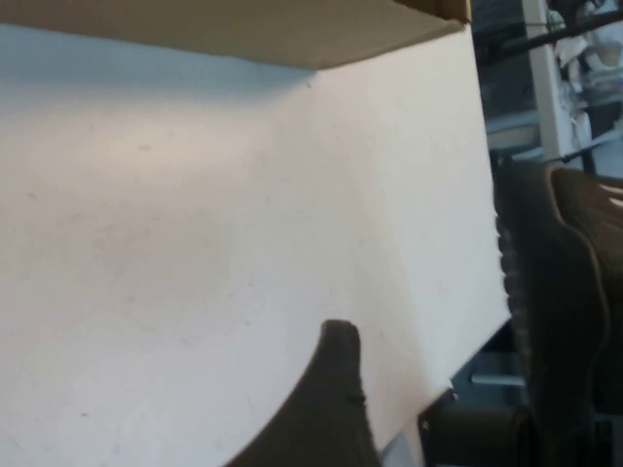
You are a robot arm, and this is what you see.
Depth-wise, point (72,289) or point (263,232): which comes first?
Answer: Point (72,289).
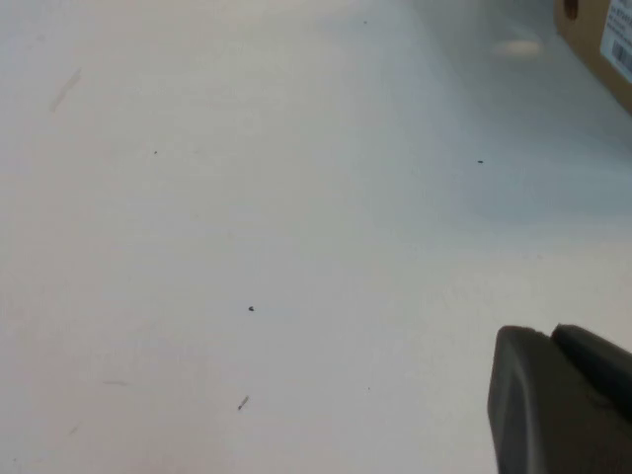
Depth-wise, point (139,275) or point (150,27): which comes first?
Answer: Point (139,275).
